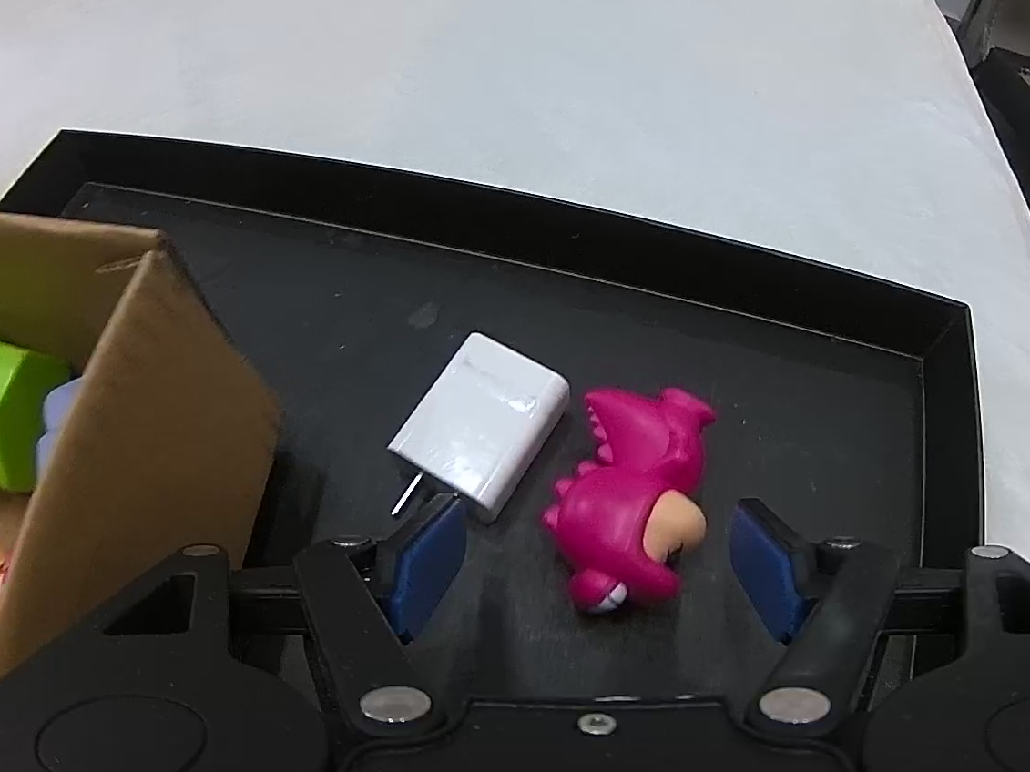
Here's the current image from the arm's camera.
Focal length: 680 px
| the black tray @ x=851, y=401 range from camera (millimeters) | 234 |
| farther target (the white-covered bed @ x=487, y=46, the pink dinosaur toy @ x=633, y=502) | white-covered bed |
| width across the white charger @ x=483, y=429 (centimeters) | 4 |
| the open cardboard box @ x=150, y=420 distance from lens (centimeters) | 12 |
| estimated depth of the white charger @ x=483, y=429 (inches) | 8 |
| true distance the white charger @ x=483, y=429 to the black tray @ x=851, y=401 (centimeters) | 13 |
